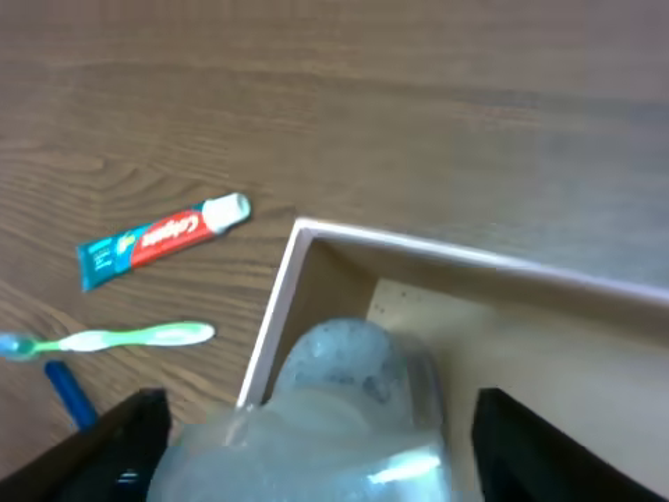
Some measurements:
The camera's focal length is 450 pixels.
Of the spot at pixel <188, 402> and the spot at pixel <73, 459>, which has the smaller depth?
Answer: the spot at pixel <73, 459>
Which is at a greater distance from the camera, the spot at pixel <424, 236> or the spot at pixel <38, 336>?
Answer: the spot at pixel <38, 336>
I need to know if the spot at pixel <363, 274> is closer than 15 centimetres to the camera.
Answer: no
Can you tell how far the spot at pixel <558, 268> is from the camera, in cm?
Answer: 22.3 centimetres
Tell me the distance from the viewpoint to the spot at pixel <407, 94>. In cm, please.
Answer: 27.4 centimetres
